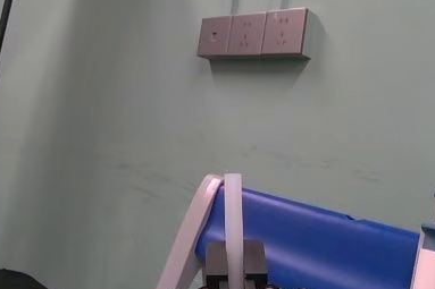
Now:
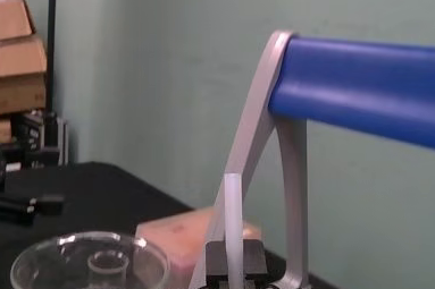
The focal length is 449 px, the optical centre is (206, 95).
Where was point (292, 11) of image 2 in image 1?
[224, 133]
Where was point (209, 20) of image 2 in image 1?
[144, 130]
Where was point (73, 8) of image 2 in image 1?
[6, 95]
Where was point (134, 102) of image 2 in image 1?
[56, 201]
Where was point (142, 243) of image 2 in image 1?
out of view
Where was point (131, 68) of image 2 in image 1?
[58, 165]
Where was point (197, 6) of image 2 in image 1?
[134, 114]
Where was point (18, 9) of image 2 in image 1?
out of view
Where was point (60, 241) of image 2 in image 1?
out of view
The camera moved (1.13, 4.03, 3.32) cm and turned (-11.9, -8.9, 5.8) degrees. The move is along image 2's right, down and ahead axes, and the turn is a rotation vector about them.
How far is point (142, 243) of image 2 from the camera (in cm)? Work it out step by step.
Match in image 1: out of view, so can't triangulate
Depth by eye ≈ 31.2 cm
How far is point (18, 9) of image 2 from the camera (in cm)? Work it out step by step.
Match in image 1: out of view, so can't triangulate
Depth by eye ≈ 178.9 cm
